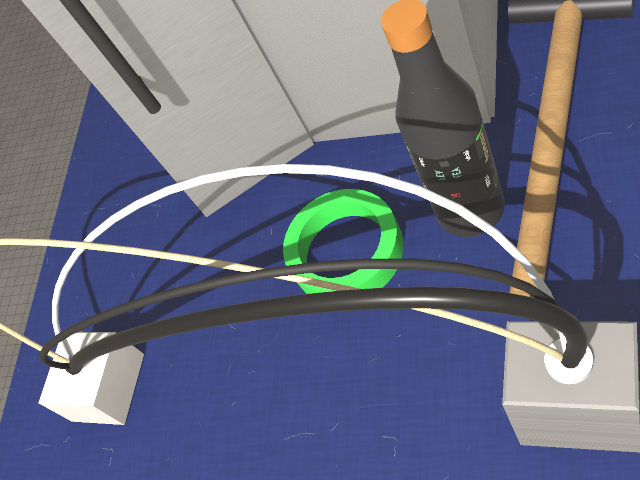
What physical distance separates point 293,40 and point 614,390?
1.234ft

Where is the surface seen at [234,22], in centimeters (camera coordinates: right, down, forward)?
(-6.9, -17.5, 66.1)

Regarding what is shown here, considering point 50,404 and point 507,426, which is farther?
point 50,404

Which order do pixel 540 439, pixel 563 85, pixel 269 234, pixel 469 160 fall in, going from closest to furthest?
pixel 540 439
pixel 469 160
pixel 563 85
pixel 269 234

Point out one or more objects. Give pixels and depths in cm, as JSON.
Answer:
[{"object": "bottle", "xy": [441, 123], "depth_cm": 57.4}]

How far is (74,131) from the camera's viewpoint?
2.091m

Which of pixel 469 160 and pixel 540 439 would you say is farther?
pixel 469 160

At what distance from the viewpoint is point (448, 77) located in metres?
0.562

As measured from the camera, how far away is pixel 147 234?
0.818 m

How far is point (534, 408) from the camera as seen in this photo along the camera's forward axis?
51.7 centimetres

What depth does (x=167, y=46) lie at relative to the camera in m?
0.647

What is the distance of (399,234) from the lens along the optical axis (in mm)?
703

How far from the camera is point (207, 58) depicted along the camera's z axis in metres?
0.672

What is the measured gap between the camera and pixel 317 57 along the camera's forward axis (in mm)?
699

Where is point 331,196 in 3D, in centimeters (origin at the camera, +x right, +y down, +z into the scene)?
(1.0, -3.9, 73.4)

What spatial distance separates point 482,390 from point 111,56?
0.370 m

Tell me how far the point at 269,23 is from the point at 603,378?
378 millimetres

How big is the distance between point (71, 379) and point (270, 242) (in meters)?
0.212
